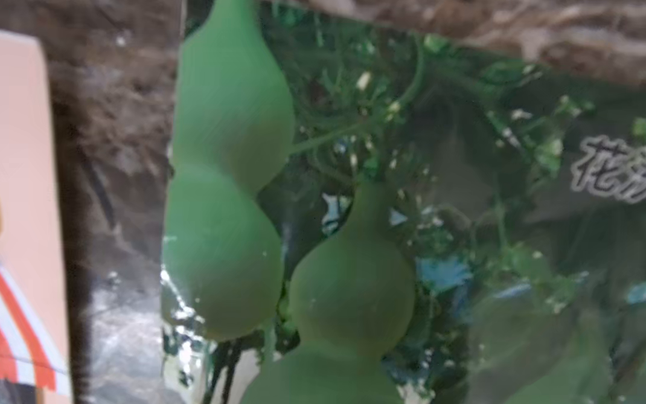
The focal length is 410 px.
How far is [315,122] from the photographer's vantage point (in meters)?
0.078

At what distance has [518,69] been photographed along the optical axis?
0.077 meters

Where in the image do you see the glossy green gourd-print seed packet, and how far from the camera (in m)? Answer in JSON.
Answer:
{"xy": [366, 269], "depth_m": 0.081}

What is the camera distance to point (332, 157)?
7.9 centimetres

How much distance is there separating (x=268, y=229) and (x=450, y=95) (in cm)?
4.1

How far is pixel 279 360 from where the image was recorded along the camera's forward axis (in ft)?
0.286

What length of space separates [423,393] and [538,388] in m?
0.025

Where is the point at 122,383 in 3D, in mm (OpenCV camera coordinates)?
(-48, 41, 93)

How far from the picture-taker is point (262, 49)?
7.7 cm

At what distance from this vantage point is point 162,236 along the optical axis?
86 mm

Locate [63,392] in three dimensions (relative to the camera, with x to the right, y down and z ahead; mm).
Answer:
(-61, 42, 90)

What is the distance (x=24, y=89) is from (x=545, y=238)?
3.93 inches

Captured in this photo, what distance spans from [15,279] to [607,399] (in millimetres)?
130

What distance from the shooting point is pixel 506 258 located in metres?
0.081

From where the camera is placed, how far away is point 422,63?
0.252 ft
